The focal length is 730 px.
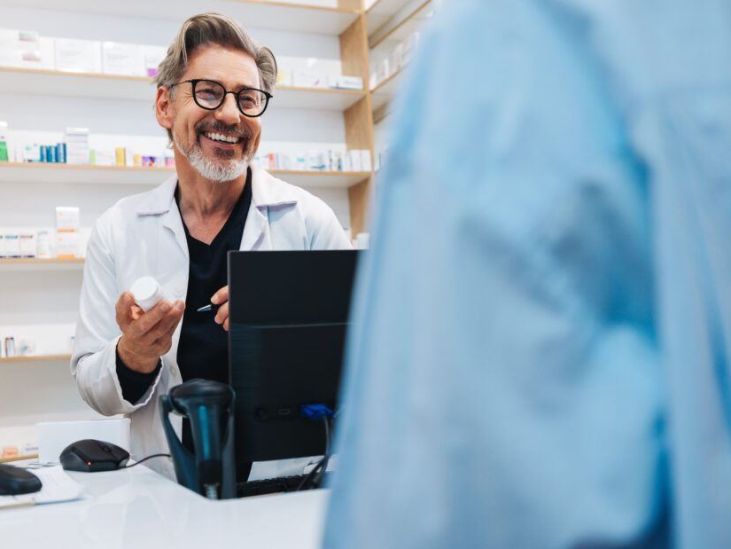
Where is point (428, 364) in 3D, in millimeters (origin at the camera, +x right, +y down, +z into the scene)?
(29, 42, 340)

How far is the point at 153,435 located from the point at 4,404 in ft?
7.14

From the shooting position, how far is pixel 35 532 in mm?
919

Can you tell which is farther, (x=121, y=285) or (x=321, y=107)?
(x=321, y=107)

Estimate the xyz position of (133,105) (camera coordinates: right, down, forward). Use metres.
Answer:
(-1.25, -0.91, 3.91)

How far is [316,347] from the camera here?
1.12m

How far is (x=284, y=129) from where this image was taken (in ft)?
14.0

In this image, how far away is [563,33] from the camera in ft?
1.21

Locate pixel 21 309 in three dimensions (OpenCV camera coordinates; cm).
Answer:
(-173, 18, 364)

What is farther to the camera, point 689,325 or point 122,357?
point 122,357

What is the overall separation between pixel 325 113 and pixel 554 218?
4.18m

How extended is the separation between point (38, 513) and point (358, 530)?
0.82 meters

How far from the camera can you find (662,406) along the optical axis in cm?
36

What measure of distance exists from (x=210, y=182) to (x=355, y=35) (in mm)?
2524

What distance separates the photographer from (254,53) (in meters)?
2.04

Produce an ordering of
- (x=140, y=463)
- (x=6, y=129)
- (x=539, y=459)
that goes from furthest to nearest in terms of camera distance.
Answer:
1. (x=6, y=129)
2. (x=140, y=463)
3. (x=539, y=459)

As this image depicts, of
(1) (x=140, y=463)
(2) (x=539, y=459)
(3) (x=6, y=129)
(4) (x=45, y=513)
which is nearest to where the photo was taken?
(2) (x=539, y=459)

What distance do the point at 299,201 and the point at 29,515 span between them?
123 centimetres

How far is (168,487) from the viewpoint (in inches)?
47.0

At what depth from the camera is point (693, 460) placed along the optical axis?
0.33 m

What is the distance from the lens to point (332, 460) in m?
1.41

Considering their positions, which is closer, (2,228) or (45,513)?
(45,513)

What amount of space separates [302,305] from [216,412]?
0.71ft
